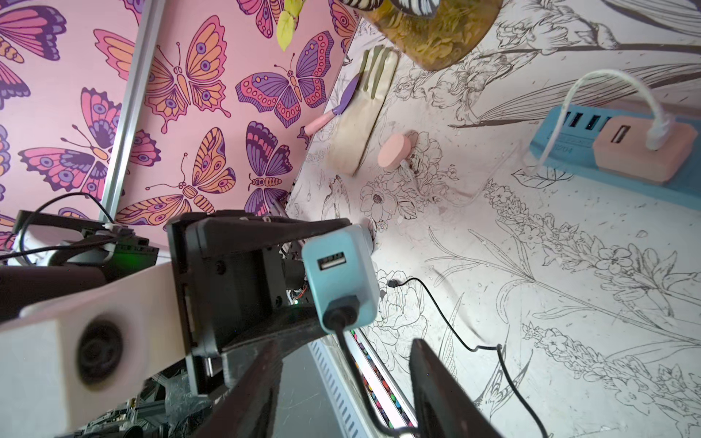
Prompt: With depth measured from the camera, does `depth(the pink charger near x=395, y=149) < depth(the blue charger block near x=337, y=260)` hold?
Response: no

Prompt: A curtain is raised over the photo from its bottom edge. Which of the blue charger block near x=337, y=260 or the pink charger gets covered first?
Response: the blue charger block

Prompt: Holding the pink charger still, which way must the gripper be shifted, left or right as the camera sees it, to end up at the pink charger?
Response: right

